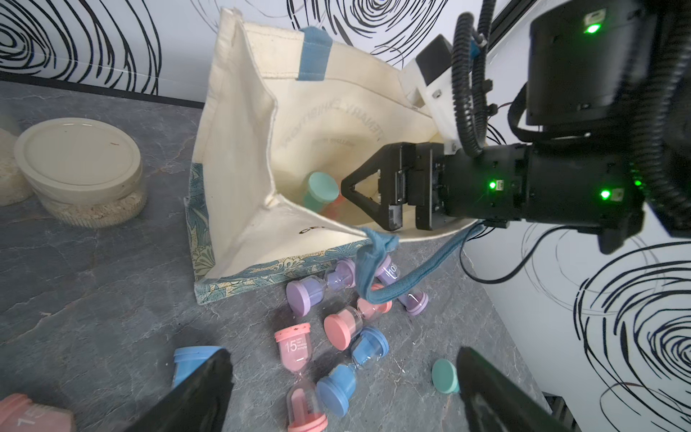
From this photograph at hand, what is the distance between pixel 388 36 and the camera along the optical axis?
479mm

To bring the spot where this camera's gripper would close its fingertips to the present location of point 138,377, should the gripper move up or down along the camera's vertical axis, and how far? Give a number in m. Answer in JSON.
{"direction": "down", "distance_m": 0.087}

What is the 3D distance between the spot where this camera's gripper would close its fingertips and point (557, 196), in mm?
163

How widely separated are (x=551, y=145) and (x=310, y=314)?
0.307m

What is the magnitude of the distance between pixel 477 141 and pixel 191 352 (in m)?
0.286

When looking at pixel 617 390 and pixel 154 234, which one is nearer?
pixel 154 234

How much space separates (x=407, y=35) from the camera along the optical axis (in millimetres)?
492

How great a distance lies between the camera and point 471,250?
2.161ft

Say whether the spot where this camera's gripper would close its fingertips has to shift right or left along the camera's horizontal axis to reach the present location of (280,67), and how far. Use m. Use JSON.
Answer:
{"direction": "left", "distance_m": 0.053}

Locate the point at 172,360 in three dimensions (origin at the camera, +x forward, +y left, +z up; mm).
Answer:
(240, 170, -133)

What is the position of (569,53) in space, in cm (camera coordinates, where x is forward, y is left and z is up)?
(13.0, -12.3, 8.3)

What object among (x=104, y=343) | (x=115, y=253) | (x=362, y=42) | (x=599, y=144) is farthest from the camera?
(x=362, y=42)

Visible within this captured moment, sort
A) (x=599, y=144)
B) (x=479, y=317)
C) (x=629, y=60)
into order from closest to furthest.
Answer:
(x=629, y=60) → (x=599, y=144) → (x=479, y=317)

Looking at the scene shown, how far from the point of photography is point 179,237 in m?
0.294

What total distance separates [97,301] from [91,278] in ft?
0.078

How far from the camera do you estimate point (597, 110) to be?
130mm

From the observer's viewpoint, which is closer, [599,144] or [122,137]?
[599,144]

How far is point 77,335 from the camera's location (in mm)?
215

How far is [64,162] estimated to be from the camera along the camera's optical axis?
0.680 feet

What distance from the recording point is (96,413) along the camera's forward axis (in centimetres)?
20.0

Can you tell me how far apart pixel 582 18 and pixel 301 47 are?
0.184 meters

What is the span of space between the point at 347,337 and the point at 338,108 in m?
0.267

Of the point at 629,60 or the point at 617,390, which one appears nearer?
the point at 629,60

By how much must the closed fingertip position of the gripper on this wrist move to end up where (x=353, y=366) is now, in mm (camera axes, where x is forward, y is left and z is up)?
(235, -14, -139)

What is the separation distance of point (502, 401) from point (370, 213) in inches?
6.74

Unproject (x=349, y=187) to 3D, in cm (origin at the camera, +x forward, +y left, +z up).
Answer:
(25.1, -0.7, 3.0)

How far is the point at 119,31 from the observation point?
31.7 cm
